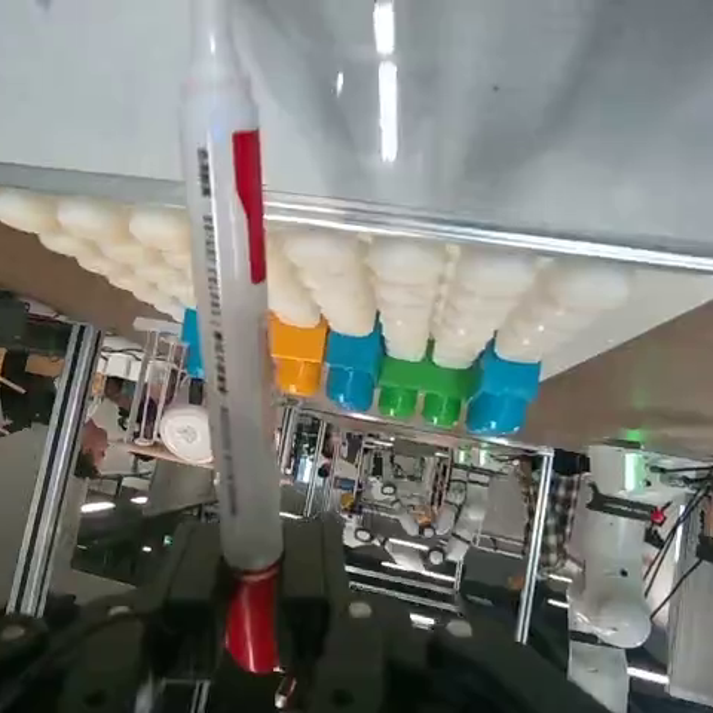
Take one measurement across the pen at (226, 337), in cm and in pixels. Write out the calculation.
Physical size ≈ 1.2 cm
Edges: (202, 339), (267, 334)
Size in the image = sqrt((267 - 202)^2 + (339 - 334)^2) = 65 px
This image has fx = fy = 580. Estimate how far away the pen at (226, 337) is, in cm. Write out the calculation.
Depth = focal length * physical size / size in the image = 580 * 1.2 / 65 = 10.7 cm
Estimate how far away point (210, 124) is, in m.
0.088
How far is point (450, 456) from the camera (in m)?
3.743
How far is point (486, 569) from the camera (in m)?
3.615
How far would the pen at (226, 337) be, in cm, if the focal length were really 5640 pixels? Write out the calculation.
Depth = focal length * physical size / size in the image = 5640 * 1.2 / 65 = 104.1 cm
